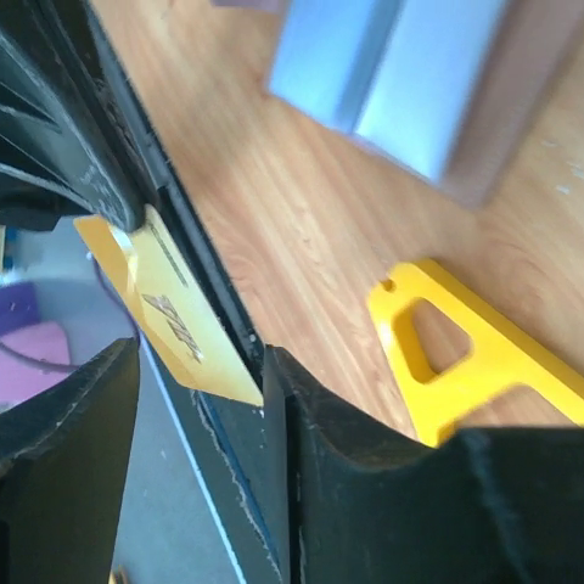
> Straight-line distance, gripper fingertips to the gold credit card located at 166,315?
Approx. 4.2 centimeters
